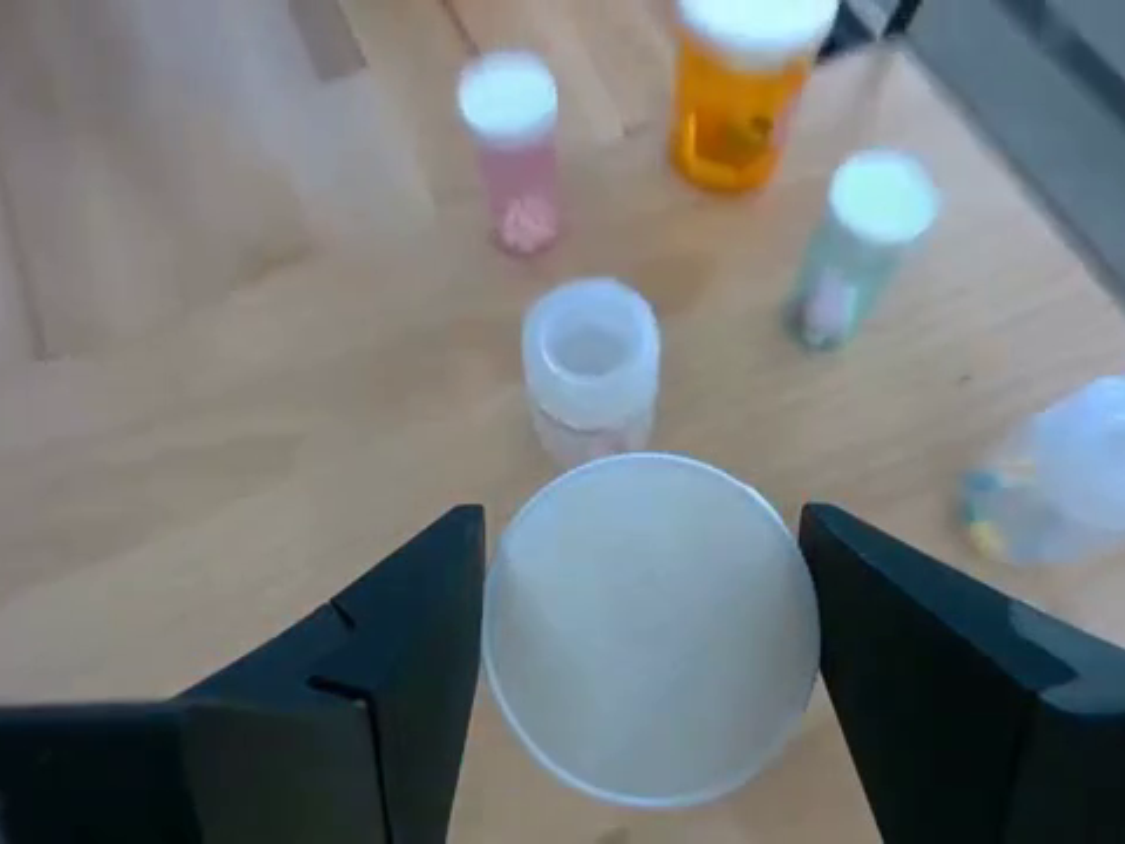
Is the pixel column number of the pale greenish bottle at pixel (884,198) lower than that of the image's centre column?
Answer:
no
If the orange bottle at pixel (748,38) should be pushed toward the pink bottle at pixel (509,94), do the fingers go on its left or right side in the camera image?
Answer:
right
If the pink bottle at pixel (509,94) were in the middle of the frame, which direction, left or right, would the camera turn to put the pale greenish bottle at pixel (884,198) there instead?
Answer:
right
If y increases upward from the bottom of the image, is the y of the orange bottle at pixel (748,38) minus the y of the pale greenish bottle at pixel (884,198) positive or negative?
Answer:
positive
Compared with the orange bottle at pixel (748,38), does the pale greenish bottle at pixel (884,198) have more room between it and the photo's bottom edge?
Answer:
no
